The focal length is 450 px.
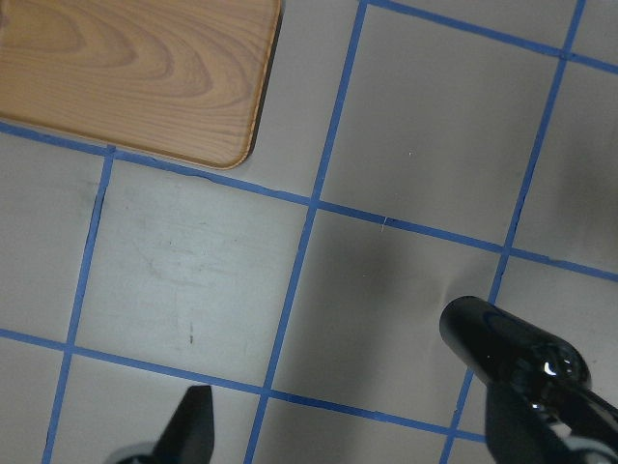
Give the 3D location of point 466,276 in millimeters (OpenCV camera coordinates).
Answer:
(187, 56, 544)

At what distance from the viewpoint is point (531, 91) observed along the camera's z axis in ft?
1.72

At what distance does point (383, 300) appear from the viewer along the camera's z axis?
1.781 feet

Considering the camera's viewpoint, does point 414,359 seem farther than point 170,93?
Yes

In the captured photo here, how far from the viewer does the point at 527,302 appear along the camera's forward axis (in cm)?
55.0

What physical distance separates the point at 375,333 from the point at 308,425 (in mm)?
142

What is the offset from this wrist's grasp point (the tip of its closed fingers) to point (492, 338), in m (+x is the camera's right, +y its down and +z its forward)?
(0.143, 0.034, 0.224)

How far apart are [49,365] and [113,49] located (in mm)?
378

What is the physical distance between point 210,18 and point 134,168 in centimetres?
19.0

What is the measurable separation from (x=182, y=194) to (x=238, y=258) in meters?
0.10

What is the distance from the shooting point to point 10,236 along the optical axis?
1.699 feet

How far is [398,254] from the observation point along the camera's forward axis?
0.54 meters

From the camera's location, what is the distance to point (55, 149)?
20.09 inches

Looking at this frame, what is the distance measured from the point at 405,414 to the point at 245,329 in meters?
0.23

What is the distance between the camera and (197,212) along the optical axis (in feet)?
1.72

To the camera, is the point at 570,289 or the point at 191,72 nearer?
the point at 191,72

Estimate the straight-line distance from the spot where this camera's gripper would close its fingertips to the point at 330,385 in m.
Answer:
0.41

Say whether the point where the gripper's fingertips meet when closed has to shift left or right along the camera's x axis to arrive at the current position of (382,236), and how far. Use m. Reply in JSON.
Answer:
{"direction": "right", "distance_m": 0.071}

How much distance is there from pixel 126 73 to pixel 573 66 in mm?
517

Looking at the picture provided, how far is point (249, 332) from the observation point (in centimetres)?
54.0

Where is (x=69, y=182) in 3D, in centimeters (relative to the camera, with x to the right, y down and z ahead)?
(-28.2, -5.6, 51.4)

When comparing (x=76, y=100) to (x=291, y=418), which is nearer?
(x=76, y=100)

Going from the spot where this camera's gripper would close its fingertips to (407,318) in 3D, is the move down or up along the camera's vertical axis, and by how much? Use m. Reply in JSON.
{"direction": "down", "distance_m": 0.048}

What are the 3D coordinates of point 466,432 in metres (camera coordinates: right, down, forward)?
(0.194, 0.255, 0.564)

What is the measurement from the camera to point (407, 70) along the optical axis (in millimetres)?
517
